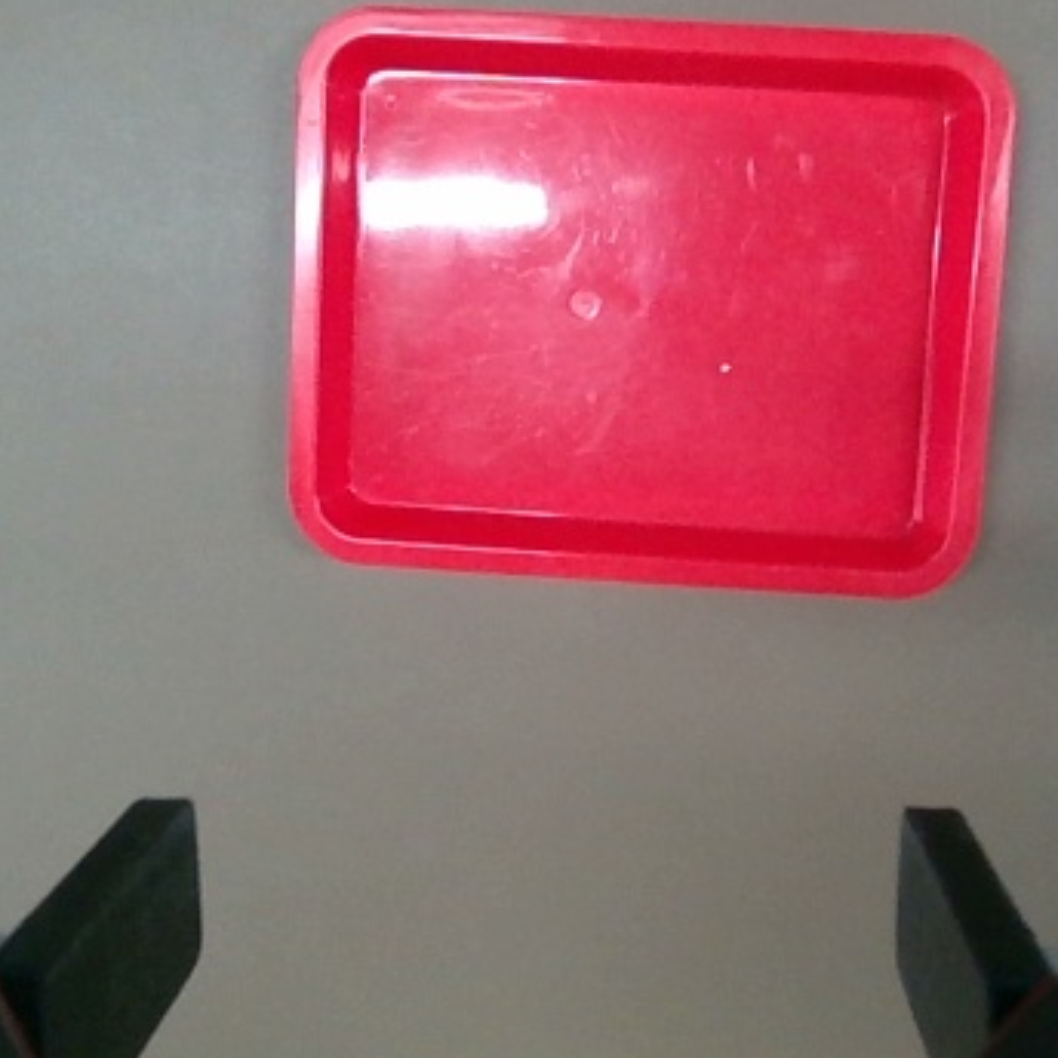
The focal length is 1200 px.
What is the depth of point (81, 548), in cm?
61.5
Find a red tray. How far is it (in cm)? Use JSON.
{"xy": [647, 284], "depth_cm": 58.8}
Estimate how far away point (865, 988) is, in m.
0.636
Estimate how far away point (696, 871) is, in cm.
63.0
